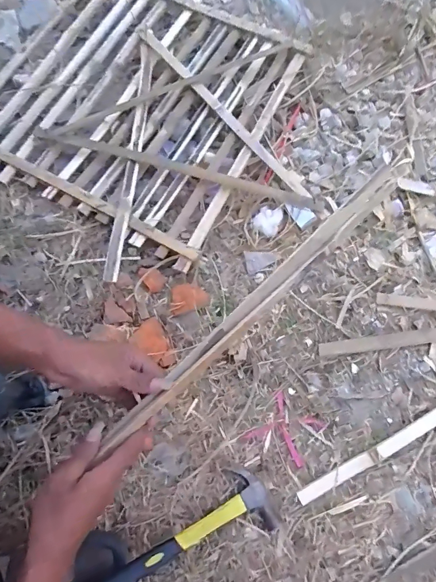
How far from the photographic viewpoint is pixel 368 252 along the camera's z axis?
652 mm

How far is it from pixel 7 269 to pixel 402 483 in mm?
675

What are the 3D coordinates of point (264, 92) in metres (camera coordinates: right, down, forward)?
(0.092, -0.371, 0.732)

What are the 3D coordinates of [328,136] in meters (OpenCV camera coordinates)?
(0.216, -0.295, 0.736)

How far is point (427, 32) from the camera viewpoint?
761mm

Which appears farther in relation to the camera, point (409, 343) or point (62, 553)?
point (409, 343)

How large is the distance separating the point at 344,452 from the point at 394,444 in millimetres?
74

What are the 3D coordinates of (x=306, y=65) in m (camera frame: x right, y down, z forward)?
(0.171, -0.425, 0.736)

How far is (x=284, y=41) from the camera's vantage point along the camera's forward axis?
733 mm

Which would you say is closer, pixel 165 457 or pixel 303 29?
pixel 165 457

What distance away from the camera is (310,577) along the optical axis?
0.455 meters

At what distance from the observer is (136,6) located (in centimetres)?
78.7

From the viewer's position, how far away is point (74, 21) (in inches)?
31.22

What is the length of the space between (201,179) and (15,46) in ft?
1.512

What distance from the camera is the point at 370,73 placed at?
0.765 m

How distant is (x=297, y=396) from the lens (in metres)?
0.546

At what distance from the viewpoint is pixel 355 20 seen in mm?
767

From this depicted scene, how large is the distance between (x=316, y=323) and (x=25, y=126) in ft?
2.014

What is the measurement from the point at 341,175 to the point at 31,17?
694mm

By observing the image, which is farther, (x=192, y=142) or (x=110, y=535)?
(x=192, y=142)

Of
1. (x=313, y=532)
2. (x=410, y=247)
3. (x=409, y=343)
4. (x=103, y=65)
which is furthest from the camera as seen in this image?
(x=103, y=65)

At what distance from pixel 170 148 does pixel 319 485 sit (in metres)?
0.599

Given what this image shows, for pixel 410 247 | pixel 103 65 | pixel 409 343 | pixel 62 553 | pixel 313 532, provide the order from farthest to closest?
1. pixel 103 65
2. pixel 410 247
3. pixel 409 343
4. pixel 313 532
5. pixel 62 553
